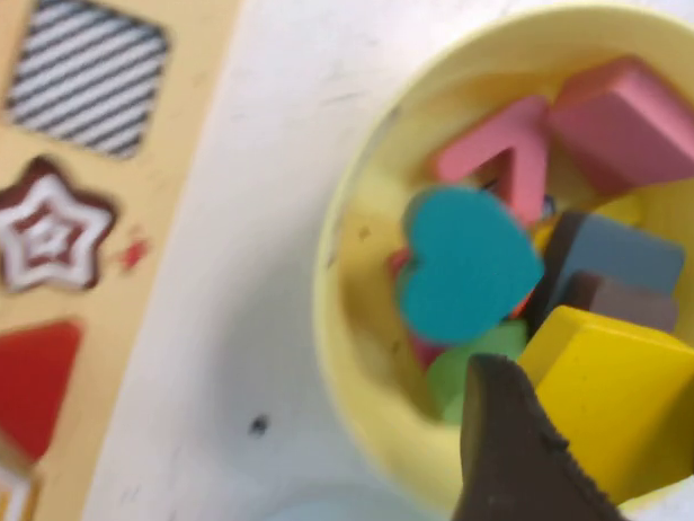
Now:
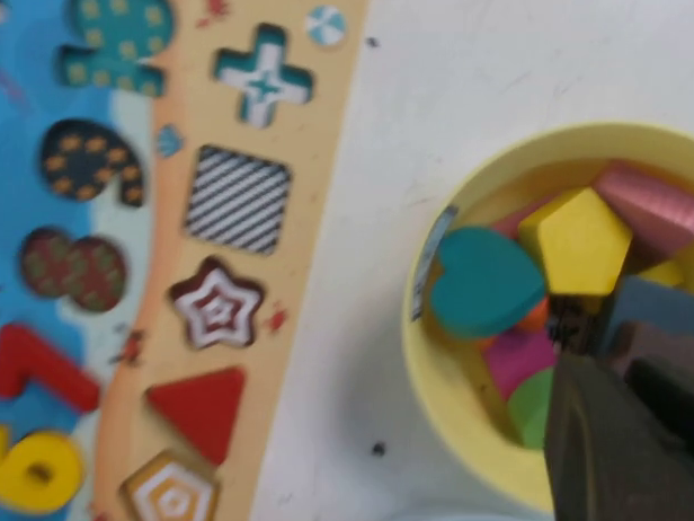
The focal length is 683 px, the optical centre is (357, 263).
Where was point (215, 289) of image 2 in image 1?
[45, 205]
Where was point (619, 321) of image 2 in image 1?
[574, 270]
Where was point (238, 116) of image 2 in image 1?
out of view
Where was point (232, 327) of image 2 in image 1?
[67, 261]
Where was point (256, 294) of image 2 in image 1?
[105, 215]
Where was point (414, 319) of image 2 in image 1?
[329, 265]
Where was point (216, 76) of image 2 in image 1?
out of view
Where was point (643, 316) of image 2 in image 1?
[602, 264]
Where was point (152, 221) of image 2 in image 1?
out of view
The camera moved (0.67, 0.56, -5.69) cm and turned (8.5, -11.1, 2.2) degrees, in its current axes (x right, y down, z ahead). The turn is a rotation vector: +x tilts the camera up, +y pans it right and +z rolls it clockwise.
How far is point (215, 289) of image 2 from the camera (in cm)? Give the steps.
Match in image 1: (45, 205)
Lens distortion: small
Without the rotation = (45, 205) rotated by (-8.5, 11.1, -2.2) degrees = (194, 316)
Parallax in y = 316 - 289 = 27 px
Pixels from centre = 316 - 263 = 53 px
Depth = (focal length × move down - pixels from centre × move ahead) / parallax = (683 × 0.56 - 53 × (-5.69)) / 27 = (382.48 - (-301.57)) / 27 = 684.05 / 27 = 25.3 cm
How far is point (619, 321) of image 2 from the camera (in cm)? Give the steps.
Match in image 1: (574, 270)
Lens distortion: small
Without the rotation = (574, 270) rotated by (-8.5, 11.1, -2.2) degrees = (738, 366)
Parallax in x = 738 - 619 = 119 px
Pixels from centre = 738 - 357 = 381 px
Depth = (focal length × move right - pixels from centre × move ahead) / parallax = (683 × 0.67 - 381 × (-5.69)) / 119 = (457.61 - (-2167.89)) / 119 = 2625.5 / 119 = 22.1 cm
